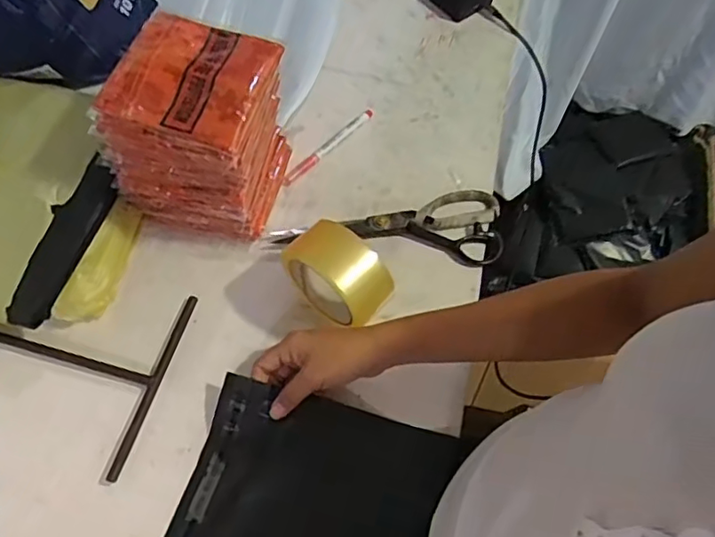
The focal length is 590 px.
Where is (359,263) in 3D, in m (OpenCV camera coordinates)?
(0.002, -0.004, 0.531)

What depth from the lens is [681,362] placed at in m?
0.27

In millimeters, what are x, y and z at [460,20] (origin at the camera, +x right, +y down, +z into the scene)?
(139, -332, 802)

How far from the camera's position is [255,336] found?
0.59 metres

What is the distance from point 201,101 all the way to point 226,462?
1.031 feet

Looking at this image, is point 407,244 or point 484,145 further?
point 484,145

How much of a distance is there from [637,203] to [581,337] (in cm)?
67.2

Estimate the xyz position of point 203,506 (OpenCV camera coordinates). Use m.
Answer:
(-0.133, 0.205, 0.509)

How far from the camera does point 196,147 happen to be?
49.8 centimetres

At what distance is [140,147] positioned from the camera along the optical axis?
20.38 inches

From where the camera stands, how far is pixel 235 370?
22.57 inches

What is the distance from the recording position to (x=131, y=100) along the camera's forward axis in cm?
50.0

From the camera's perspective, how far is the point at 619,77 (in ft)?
3.74

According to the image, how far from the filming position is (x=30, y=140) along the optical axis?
589mm

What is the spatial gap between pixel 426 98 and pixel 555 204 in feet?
1.45

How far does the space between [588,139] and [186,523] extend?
1.02 m

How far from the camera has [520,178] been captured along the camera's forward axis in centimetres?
112.9

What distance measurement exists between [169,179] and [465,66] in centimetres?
41.6

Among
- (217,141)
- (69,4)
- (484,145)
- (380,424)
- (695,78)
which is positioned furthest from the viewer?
(695,78)

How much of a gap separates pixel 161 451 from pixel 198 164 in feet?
0.83

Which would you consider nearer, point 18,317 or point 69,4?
point 18,317

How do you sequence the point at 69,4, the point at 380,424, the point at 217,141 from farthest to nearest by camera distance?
the point at 69,4 > the point at 380,424 > the point at 217,141

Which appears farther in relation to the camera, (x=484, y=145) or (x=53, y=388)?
(x=484, y=145)
